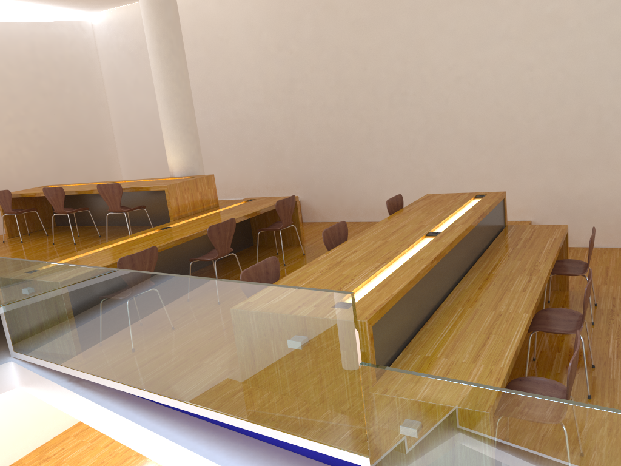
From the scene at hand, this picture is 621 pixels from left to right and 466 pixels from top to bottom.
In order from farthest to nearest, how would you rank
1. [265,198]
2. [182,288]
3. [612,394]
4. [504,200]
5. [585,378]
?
[265,198], [504,200], [585,378], [612,394], [182,288]

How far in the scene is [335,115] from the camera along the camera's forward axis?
23.8 ft

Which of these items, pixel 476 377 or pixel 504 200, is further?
pixel 504 200

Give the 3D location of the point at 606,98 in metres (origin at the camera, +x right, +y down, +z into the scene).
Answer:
(3.11, -1.41, 5.65)

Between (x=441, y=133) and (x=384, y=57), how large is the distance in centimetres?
119

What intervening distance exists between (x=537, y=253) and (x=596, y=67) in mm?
2756

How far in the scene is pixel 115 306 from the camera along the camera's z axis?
128 inches

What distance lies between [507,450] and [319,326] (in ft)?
2.90

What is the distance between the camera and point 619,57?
5509mm

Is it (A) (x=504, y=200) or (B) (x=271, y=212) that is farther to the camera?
(B) (x=271, y=212)

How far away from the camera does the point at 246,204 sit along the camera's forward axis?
6182 mm

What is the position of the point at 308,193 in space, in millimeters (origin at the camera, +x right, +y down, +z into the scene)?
(-22, -573, 7760)

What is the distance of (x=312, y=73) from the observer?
7270 mm

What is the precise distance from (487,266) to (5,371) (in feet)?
12.2

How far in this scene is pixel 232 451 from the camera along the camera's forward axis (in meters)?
3.06

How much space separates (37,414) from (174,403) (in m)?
6.41

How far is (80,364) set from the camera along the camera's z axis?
366cm

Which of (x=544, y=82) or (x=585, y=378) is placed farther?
(x=544, y=82)

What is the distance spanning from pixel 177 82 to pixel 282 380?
15.6ft

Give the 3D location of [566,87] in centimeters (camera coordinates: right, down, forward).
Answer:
(276, -158, 581)

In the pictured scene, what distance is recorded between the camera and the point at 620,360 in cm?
356

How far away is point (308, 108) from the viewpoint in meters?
7.43

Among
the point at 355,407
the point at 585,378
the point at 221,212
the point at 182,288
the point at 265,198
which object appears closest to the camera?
the point at 355,407
